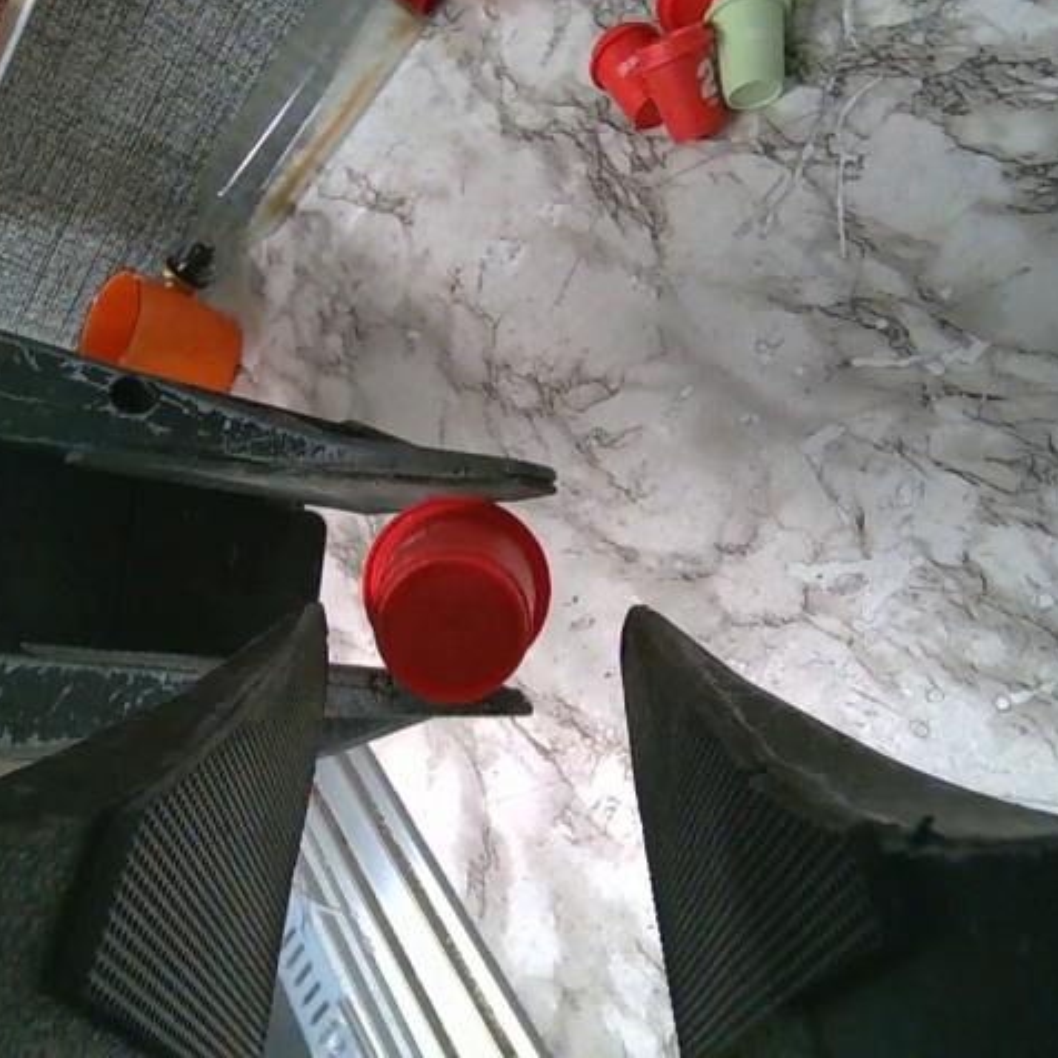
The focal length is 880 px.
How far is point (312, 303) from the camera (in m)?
0.59
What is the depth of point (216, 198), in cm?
66.5
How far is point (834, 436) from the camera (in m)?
0.34
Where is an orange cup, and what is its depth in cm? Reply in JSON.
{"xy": [150, 325], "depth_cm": 58.3}
